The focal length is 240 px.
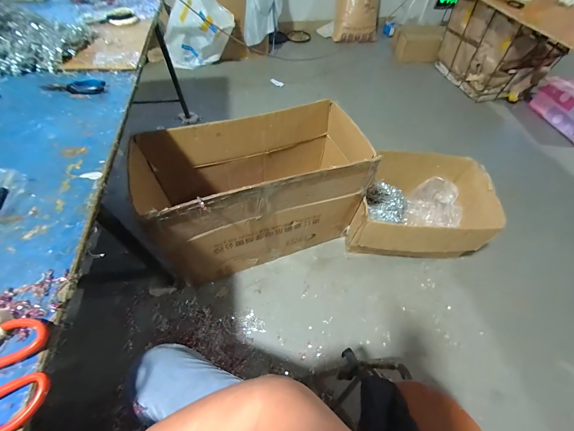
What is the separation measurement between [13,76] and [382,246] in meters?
1.291

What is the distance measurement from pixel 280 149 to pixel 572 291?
1839mm

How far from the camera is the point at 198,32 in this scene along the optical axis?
1639 mm

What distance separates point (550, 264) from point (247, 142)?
188.0cm

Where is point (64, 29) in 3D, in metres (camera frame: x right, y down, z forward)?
(-0.653, -0.544, 0.713)

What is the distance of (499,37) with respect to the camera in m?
1.687

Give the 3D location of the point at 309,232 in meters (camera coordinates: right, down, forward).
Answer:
(0.099, 0.075, 1.067)

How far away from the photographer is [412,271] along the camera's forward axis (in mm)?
1154

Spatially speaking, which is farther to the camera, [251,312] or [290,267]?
[290,267]

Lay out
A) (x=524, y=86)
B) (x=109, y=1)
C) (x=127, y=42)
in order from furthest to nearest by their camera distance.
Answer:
(x=524, y=86)
(x=109, y=1)
(x=127, y=42)

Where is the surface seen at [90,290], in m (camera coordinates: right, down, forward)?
(-0.841, 0.323, 1.044)

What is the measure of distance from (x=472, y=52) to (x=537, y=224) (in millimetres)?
1401

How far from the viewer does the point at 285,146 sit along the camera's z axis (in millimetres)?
1081

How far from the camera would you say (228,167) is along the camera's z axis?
3.378 ft

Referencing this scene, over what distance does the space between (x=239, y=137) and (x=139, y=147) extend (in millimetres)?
340

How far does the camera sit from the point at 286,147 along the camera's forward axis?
3.557 ft

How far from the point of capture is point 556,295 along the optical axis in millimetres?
1362

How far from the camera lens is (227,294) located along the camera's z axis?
1.073 meters

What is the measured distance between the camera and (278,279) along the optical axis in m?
1.120

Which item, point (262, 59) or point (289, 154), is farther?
point (262, 59)

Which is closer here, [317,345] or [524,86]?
[317,345]

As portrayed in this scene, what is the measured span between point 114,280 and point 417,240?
4.276 feet

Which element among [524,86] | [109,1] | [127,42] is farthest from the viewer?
[524,86]
